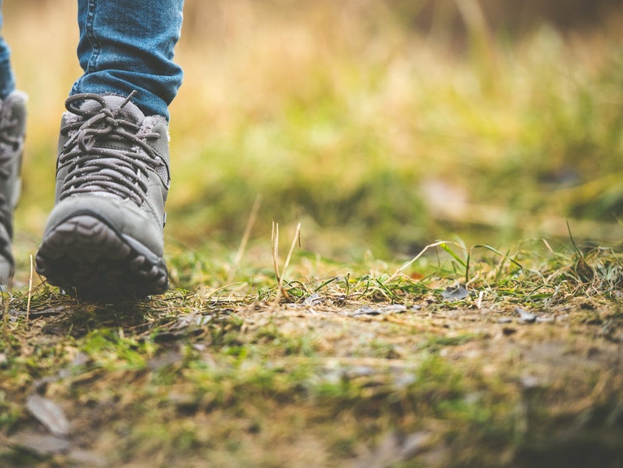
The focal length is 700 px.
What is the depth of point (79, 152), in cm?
60.7
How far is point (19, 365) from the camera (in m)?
0.522
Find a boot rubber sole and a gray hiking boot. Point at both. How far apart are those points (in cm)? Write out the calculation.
Boot rubber sole: pixel (99, 261), depth ≈ 54.6 cm
Gray hiking boot: pixel (108, 201), depth ≈ 55.3 cm
Gap across the image ≈ 4.8 cm
Depth gap = 55.3 - 54.6 = 0.7 cm
Straight-line distance = √(gap across the image² + depth gap²) = √(4.8² + 0.7²) = 4.9 cm
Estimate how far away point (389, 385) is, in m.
0.462
